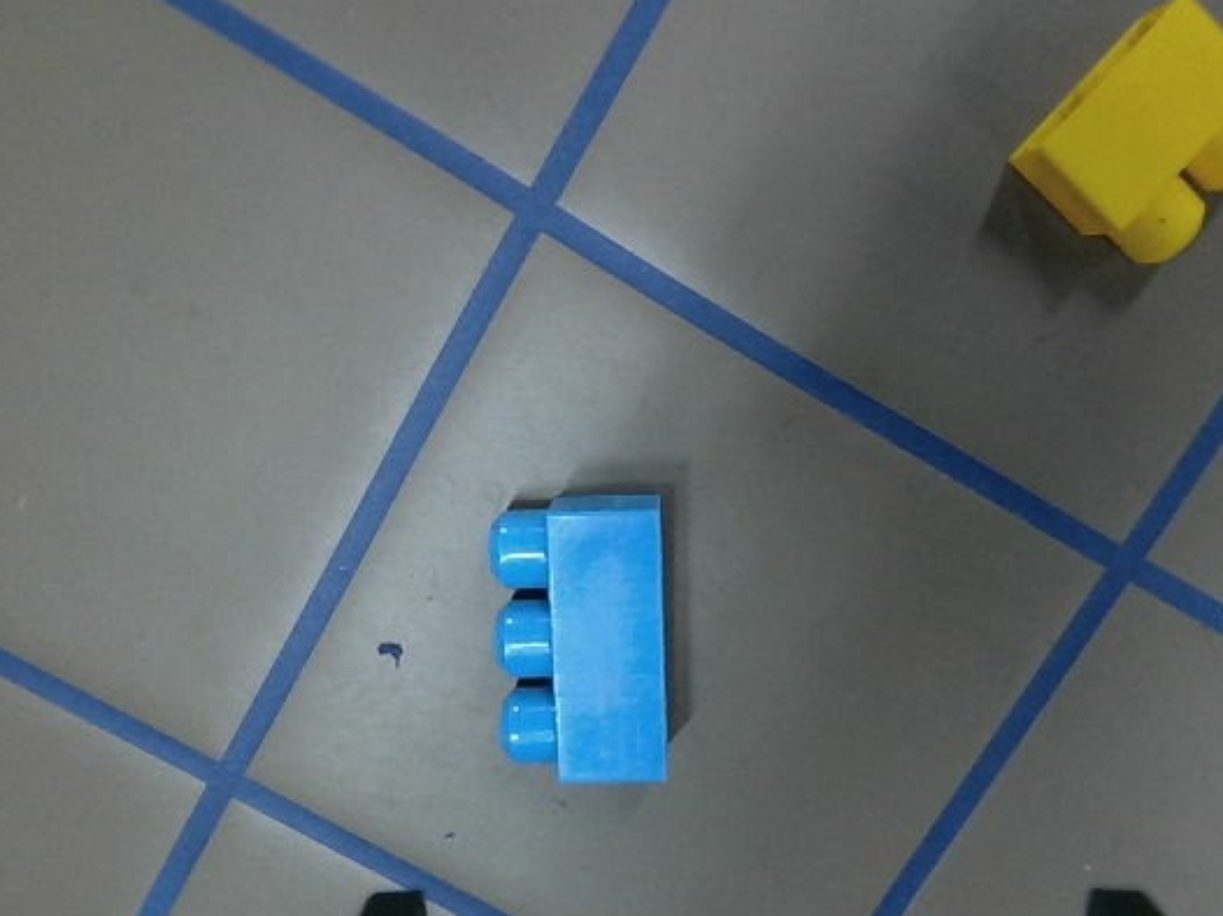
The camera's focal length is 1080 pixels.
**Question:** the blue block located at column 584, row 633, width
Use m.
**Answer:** 0.056 m wide.

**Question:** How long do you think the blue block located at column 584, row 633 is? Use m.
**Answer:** I'd say 0.096 m.

